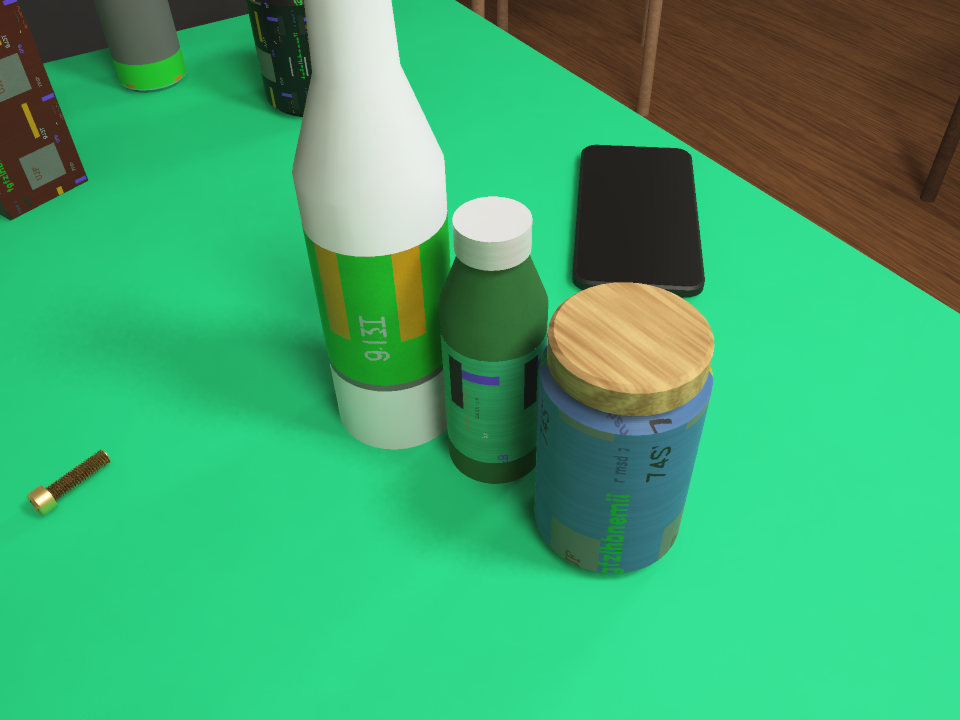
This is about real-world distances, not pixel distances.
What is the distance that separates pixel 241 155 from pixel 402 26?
243 millimetres

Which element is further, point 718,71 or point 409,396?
point 718,71

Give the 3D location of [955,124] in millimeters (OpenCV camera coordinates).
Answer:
(877, -434, 1577)

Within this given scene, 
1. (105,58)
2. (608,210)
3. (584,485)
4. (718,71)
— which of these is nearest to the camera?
(584,485)

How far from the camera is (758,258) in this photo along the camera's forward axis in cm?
51.4

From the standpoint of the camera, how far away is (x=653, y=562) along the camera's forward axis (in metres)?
0.355

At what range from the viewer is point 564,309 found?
31.1 cm

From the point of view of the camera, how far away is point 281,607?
0.352 metres

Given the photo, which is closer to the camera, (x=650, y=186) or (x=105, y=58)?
(x=650, y=186)

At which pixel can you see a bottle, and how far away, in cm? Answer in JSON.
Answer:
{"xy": [492, 341], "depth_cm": 33.4}

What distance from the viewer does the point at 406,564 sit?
365 millimetres

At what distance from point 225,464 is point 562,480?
0.173 metres

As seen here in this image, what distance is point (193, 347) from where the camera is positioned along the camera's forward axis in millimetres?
467

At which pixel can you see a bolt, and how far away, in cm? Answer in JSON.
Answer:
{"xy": [66, 483], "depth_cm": 39.0}

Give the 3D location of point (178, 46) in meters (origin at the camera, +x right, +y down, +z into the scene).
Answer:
(-0.242, -0.252, 0.687)

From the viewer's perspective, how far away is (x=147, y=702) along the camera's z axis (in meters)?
0.324

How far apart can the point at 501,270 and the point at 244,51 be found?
0.525 m

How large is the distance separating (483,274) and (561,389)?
0.177ft

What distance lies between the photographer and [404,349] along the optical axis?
36.8cm
